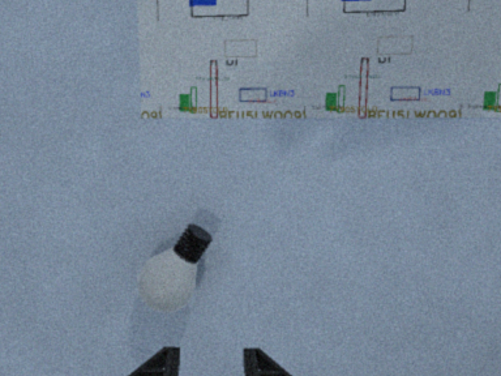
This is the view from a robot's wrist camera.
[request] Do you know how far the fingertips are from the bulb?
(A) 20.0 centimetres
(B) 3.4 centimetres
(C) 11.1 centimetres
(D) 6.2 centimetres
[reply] C
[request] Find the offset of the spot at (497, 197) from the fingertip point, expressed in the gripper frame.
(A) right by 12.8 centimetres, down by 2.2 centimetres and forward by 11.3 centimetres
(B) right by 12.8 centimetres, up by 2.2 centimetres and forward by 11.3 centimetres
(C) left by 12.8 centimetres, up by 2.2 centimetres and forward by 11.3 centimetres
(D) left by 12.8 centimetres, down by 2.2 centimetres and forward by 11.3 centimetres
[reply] B
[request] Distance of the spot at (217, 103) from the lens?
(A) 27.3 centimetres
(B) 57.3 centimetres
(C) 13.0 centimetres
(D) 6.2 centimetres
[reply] A
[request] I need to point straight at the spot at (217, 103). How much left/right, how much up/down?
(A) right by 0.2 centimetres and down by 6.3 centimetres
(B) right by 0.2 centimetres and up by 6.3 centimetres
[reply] B
